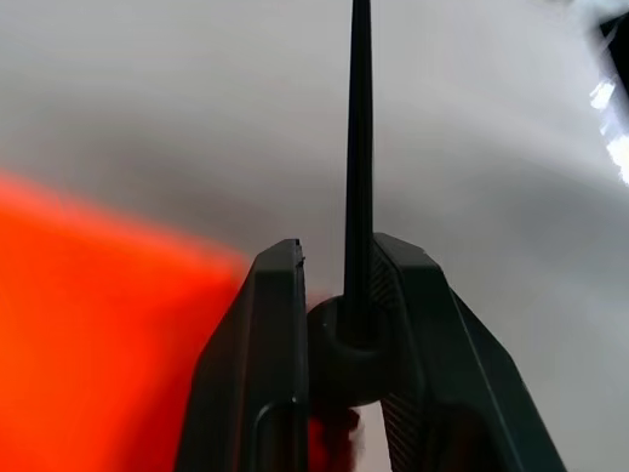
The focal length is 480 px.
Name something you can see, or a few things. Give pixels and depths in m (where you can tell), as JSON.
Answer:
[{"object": "orange fabric", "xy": [46, 337]}, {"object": "round black stopper", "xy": [343, 342], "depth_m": 0.081}, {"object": "cord", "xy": [359, 107]}]

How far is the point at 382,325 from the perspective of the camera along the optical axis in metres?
0.080

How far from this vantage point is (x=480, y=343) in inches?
2.66

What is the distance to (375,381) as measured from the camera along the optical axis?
3.09 inches

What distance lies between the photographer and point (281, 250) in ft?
0.277

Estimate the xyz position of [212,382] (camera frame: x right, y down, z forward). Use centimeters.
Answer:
(-1.3, 1.9, 6.3)

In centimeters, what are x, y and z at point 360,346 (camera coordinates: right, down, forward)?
(0.7, 1.8, 8.0)

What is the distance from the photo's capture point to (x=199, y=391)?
0.063m

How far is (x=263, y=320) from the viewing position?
67 mm

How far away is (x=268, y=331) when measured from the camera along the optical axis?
6.6 cm

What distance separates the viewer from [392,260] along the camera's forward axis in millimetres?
79

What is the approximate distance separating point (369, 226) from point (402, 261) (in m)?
0.016
